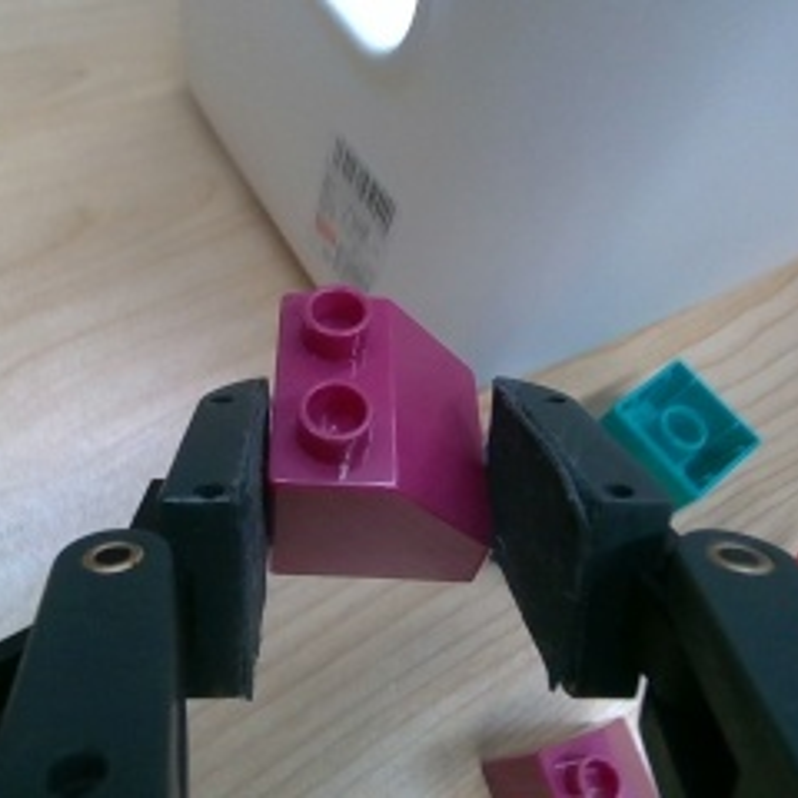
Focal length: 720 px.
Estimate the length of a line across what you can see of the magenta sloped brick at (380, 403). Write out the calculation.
Physical span ~ 4.4 cm
Edges: (380, 297), (380, 576)
Span in pixels = 576 - 297 = 279 px
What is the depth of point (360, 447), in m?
0.092
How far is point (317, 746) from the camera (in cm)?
15.8
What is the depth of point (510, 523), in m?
0.096
